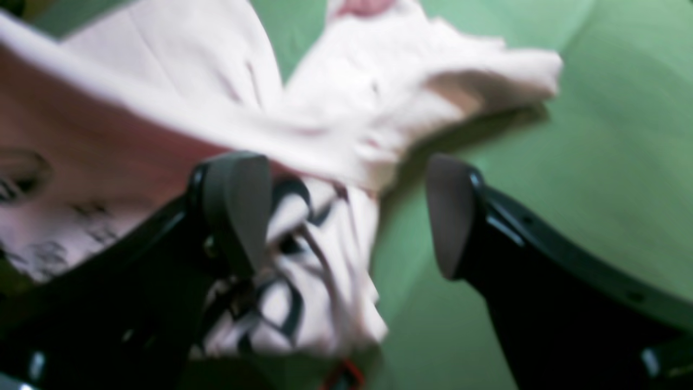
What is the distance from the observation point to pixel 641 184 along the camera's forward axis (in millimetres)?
219

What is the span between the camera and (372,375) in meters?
0.183

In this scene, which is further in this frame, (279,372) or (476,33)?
(476,33)

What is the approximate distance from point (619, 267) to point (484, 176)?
0.105 meters

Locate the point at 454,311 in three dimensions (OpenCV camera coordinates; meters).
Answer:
(0.070, 0.076, 0.194)

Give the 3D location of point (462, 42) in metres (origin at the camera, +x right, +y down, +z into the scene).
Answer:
(0.105, -0.140, 0.271)

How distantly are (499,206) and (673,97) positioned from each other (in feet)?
1.008

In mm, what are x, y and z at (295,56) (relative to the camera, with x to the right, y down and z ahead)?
(-49, -132, 281)

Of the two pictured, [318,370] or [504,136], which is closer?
[318,370]

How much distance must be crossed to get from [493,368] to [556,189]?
0.444ft

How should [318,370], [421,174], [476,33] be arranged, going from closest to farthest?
[318,370] < [421,174] < [476,33]

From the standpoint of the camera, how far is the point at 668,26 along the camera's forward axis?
0.903 ft

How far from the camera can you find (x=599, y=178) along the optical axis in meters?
0.223

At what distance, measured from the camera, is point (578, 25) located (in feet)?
0.921

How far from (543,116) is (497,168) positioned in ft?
0.219

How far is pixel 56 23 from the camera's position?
1.045 ft

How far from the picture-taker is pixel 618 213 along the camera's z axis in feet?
0.696

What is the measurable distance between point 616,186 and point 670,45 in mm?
170

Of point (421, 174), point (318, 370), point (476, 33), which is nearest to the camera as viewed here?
point (318, 370)

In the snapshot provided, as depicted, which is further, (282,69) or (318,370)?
(282,69)

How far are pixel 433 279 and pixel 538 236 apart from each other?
0.148 meters

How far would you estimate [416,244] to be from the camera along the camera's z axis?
21.1 centimetres

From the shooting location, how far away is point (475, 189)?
7.5 centimetres
